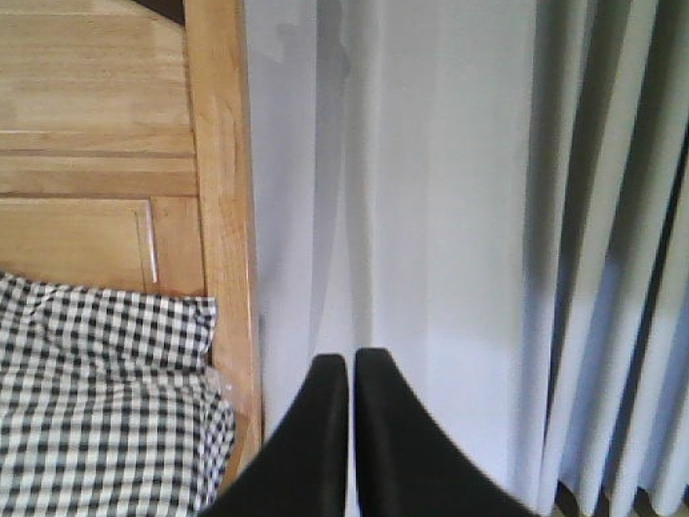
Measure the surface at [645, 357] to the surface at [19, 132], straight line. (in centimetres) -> 102.9 cm
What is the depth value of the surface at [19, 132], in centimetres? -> 82.3 cm
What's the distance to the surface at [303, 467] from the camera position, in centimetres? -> 8.0 cm
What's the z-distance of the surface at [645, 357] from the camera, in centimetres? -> 114.5 cm
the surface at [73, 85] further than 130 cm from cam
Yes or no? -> No
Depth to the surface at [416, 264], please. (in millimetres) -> 983 mm
